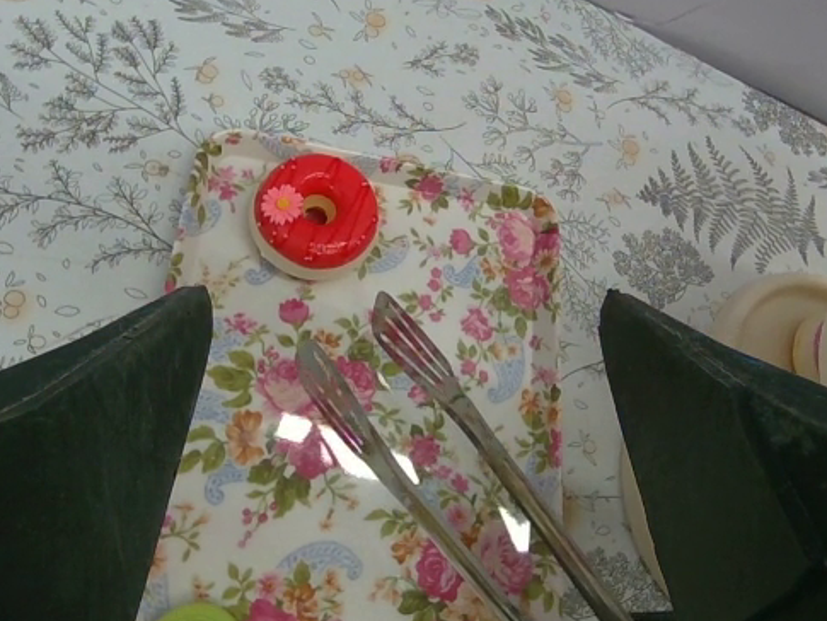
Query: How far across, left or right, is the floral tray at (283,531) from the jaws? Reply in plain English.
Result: Should be 60 millimetres left.
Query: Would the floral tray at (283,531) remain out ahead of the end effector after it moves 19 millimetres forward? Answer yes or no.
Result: No.
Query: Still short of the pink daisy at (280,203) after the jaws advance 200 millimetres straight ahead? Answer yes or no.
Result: No.
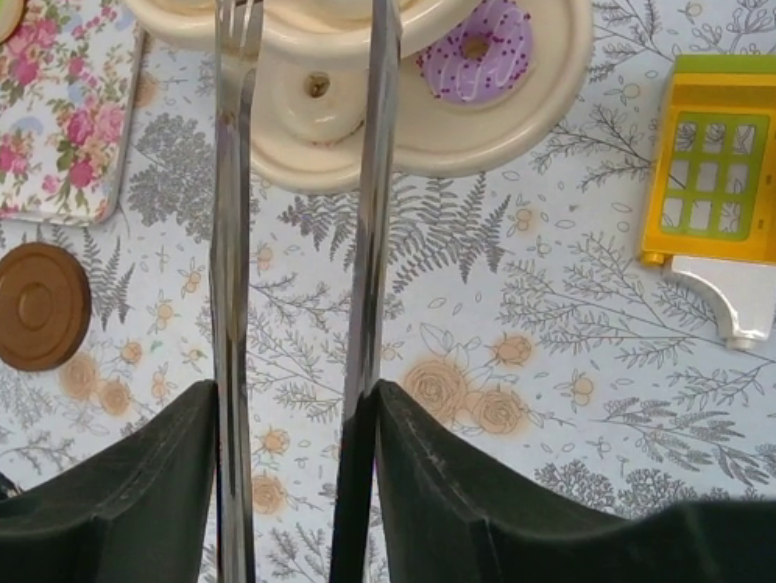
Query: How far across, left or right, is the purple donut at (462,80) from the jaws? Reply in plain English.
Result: Should be 96 millimetres right.
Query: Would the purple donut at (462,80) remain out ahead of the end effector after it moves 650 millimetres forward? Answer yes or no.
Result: No.
